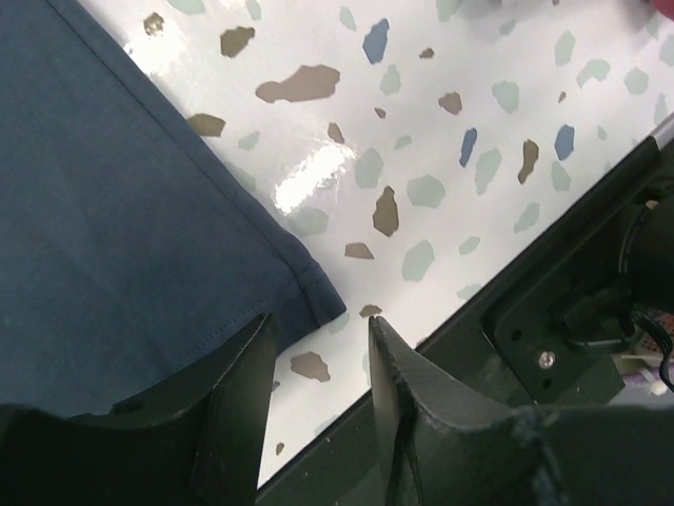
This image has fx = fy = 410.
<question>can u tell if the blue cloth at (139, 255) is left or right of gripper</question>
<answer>left</answer>
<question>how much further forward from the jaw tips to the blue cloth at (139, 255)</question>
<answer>~1.7 centimetres</answer>
